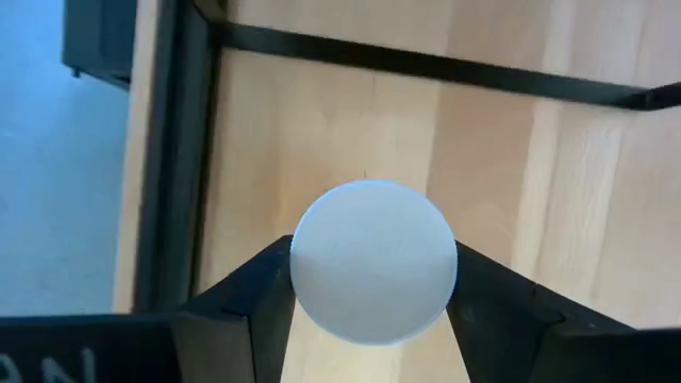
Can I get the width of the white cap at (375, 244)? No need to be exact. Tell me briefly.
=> The physical width of the white cap at (375, 244) comes out to 4 cm.
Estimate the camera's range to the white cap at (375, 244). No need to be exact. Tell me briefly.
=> Along the camera's viewing axis, the white cap at (375, 244) is 9 cm out.
